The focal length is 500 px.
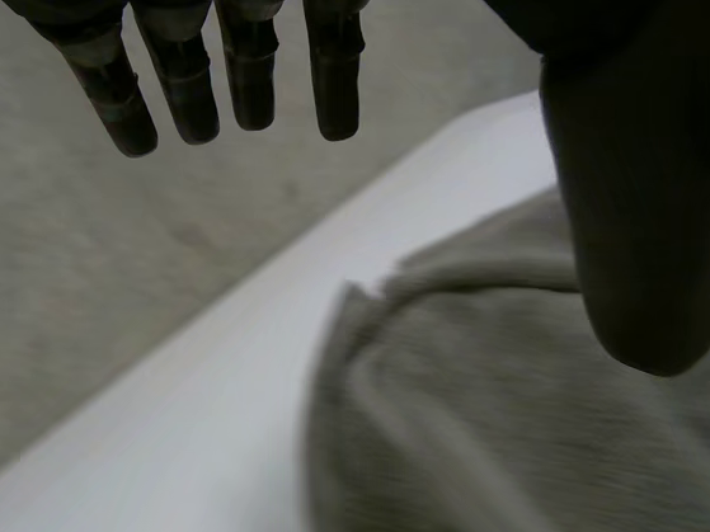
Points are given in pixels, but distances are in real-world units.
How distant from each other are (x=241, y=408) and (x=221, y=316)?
0.248 metres

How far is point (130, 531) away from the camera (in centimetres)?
37.6

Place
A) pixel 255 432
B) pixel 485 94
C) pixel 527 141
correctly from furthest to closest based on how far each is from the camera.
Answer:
pixel 485 94
pixel 527 141
pixel 255 432

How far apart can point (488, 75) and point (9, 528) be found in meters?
1.111

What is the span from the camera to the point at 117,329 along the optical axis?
66.6cm

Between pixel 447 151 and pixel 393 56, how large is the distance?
0.226 metres

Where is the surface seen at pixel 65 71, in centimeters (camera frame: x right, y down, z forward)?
(-36.5, -24.5, 62.5)

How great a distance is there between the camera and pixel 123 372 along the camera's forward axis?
0.667 meters

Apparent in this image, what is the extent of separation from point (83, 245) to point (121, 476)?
32.2 centimetres

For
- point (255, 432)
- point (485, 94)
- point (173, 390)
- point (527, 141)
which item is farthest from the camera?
point (485, 94)

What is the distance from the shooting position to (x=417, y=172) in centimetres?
84.2

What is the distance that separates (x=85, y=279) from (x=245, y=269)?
0.225 meters

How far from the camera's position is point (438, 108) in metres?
1.013

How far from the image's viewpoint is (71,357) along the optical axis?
63.3cm

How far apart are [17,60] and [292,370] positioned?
50.4 centimetres

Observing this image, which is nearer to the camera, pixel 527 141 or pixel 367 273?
pixel 367 273

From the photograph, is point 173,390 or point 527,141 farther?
point 527,141

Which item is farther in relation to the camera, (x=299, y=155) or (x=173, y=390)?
(x=299, y=155)

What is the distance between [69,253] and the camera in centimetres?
63.0

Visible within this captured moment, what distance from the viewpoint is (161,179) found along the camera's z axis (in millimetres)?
698

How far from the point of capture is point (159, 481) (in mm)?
416

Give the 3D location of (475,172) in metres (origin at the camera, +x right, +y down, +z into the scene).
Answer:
(0.169, -0.132, 0.708)

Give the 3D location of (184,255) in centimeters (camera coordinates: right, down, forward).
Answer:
(-24.7, -1.5, 71.8)
